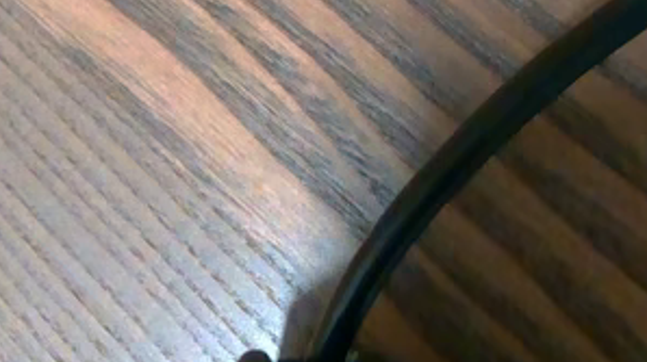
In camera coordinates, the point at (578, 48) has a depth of nine centimetres.
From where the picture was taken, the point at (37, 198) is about twelve centimetres away.
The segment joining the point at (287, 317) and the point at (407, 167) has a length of three centimetres.
